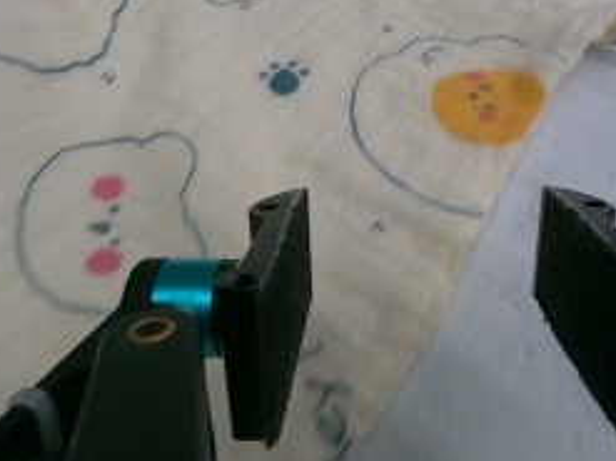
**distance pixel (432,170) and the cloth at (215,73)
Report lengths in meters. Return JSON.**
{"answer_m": 0.079}

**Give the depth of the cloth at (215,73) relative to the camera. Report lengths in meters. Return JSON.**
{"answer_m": 0.182}

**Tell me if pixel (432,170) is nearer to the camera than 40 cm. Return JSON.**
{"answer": true}

